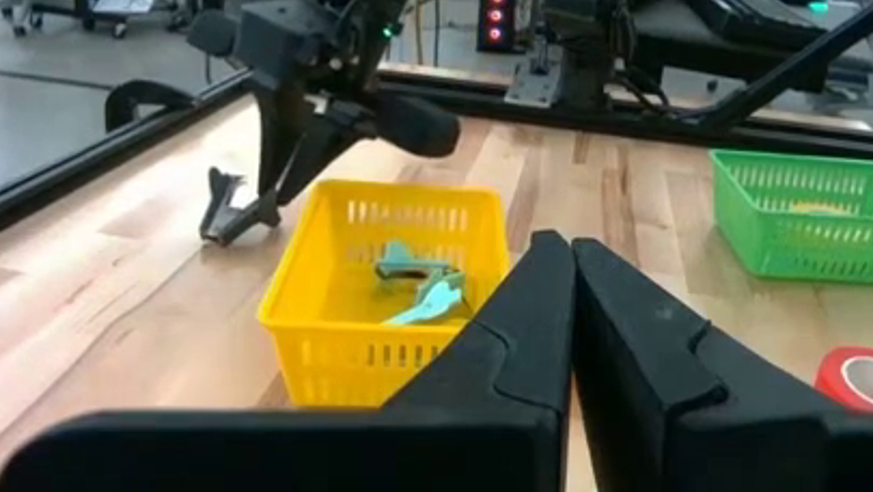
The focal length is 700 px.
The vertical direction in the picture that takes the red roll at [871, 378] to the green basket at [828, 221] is up.
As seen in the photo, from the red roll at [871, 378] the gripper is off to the left.
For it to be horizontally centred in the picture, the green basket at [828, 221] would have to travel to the left.
